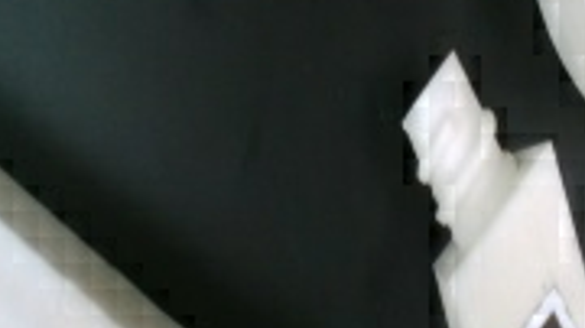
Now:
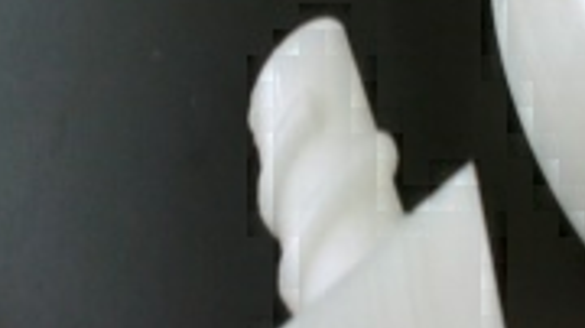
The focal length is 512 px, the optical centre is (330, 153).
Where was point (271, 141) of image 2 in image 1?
[427, 144]
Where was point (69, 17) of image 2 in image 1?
[243, 62]
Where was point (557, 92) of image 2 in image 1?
[581, 44]
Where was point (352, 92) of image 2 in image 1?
[469, 97]
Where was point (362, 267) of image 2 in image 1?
[499, 213]
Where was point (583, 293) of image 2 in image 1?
out of view
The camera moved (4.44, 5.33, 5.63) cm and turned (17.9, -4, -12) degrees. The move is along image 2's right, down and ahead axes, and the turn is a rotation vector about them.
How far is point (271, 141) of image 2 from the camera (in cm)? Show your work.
In image 1: (427, 144)
Lens distortion: small
Without the rotation = (427, 144) rotated by (-17.9, 4, 12) degrees = (453, 335)
Parallax in y = 335 - 141 = 194 px
Pixels from centre = 335 - 153 = 182 px
Depth = (focal length * move down - pixels from centre * move ahead) / parallax = (512 * 5.33 - 182 * 5.63) / 194 = (2728.96 - 1024.66) / 194 = 1704.3 / 194 = 8.8 cm
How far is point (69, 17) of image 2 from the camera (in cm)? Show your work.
In image 1: (243, 62)
Lens distortion: small, but non-square pixels can throw off triangulation
Depth ~ 12.8 cm
